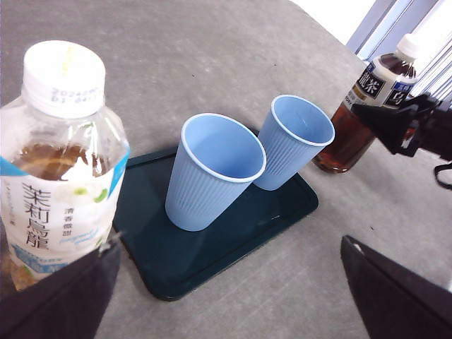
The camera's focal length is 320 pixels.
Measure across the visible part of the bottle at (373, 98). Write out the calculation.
Actual size ≈ 20.4 cm
Endpoints: (322, 168), (415, 42)
Size in pixels = √((415 − 322)² + (168 − 42)²) = 157 px
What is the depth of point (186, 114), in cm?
46.7
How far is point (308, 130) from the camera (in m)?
0.405
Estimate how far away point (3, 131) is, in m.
0.143
